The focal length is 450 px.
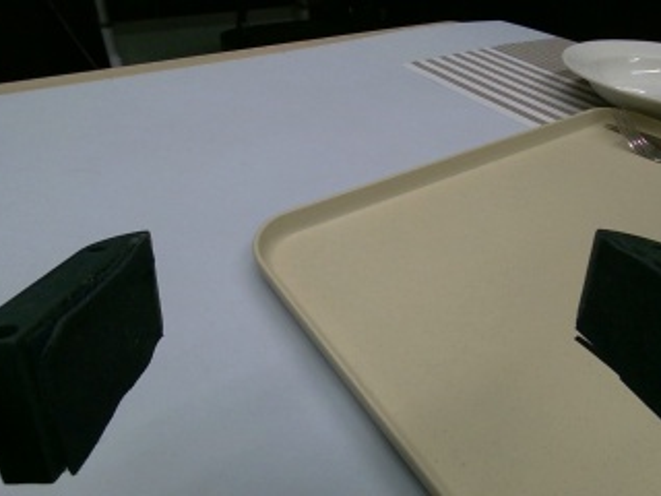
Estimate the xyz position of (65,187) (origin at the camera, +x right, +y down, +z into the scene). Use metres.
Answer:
(-0.183, -0.042, 0.313)

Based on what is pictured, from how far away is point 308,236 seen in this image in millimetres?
271

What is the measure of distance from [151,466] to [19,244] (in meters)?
0.17

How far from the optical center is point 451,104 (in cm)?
43.8

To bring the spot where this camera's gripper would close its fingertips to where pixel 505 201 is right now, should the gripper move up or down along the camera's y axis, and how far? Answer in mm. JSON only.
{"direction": "up", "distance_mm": 34}

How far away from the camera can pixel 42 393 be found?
0.190 feet

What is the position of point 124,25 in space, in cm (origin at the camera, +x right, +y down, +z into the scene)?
(-74.6, -80.8, 163.8)

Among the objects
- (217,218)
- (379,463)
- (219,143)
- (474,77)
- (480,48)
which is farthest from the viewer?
(480,48)

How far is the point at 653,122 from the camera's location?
381 mm

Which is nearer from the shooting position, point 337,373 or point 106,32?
point 337,373

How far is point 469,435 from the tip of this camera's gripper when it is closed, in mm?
108

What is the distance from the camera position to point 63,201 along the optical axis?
29.8 centimetres

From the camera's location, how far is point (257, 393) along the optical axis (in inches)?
7.59

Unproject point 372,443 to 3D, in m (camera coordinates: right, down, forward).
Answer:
(0.017, 0.077, 0.176)

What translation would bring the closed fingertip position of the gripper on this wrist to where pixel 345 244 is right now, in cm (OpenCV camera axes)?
(-0.3, -0.4, 15.5)

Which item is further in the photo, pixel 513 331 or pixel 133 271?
pixel 513 331

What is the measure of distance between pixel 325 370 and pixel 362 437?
3.4 centimetres

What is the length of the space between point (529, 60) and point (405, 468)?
54.1 centimetres

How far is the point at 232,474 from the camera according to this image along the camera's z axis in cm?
16.6

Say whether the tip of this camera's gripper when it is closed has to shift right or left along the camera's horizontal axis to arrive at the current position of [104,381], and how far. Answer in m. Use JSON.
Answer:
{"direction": "left", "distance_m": 0.048}

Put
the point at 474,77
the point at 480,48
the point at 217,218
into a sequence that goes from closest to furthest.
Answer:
the point at 217,218
the point at 474,77
the point at 480,48

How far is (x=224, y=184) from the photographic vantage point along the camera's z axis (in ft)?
1.05

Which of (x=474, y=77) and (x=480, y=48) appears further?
(x=480, y=48)

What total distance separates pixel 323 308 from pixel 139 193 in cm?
16.5

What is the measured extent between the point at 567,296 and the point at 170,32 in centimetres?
183.2

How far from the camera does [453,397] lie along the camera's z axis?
0.19 metres

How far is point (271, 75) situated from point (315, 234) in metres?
0.29
